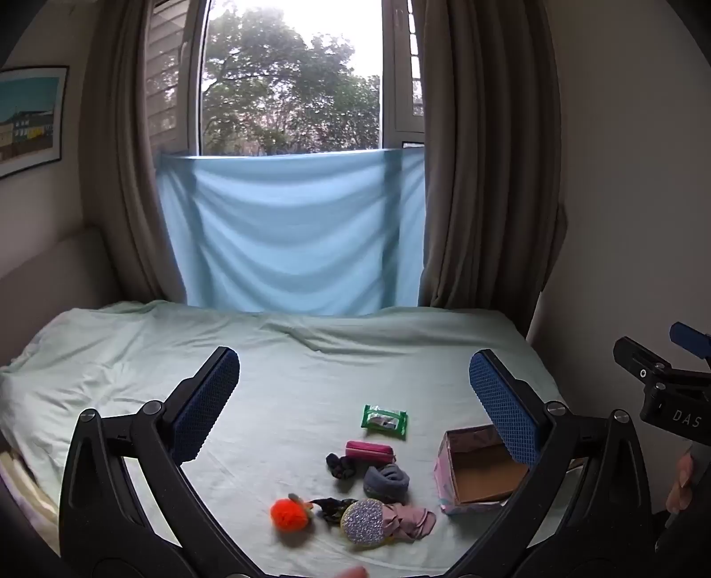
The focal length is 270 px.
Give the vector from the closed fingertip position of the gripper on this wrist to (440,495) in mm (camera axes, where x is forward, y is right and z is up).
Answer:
(271, 172, -410)

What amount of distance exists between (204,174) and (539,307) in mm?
1538

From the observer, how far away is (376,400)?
66.2cm

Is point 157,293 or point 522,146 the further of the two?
point 157,293

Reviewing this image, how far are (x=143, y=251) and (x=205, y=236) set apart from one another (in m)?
0.310

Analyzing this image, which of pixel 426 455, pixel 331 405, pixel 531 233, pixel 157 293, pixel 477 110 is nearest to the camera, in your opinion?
pixel 426 455

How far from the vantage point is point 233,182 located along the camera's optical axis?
1022mm

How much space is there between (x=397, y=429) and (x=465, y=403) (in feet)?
0.679

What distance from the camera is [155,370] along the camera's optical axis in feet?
2.232

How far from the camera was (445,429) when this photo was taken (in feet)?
1.843

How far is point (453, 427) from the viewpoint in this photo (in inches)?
22.16

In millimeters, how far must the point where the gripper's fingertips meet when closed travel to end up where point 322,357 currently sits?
723

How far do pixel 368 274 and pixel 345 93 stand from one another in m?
0.784

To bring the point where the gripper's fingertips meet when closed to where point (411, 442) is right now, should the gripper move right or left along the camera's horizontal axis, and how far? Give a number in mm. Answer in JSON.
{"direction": "right", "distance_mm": 129}

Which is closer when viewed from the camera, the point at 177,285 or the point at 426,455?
the point at 426,455

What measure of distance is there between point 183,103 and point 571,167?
1636mm

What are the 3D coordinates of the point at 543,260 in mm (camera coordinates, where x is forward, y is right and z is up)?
(882, 731, 61)

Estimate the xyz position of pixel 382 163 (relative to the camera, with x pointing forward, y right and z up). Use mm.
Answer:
(1013, 107, 443)

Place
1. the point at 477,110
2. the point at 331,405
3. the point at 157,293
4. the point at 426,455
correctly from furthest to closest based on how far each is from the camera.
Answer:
the point at 157,293, the point at 477,110, the point at 331,405, the point at 426,455

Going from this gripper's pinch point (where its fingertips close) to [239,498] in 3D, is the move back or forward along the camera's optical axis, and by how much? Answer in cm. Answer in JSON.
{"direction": "forward", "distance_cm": 25.2}

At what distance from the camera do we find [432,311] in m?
0.956

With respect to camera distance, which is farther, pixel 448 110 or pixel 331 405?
pixel 448 110

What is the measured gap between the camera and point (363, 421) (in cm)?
57.4

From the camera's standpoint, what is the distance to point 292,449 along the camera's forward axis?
1.706 ft

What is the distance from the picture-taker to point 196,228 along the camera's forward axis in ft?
3.607

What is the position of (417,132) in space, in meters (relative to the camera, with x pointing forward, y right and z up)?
(0.973, 0.250, 0.577)

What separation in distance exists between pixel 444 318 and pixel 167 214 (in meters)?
1.293
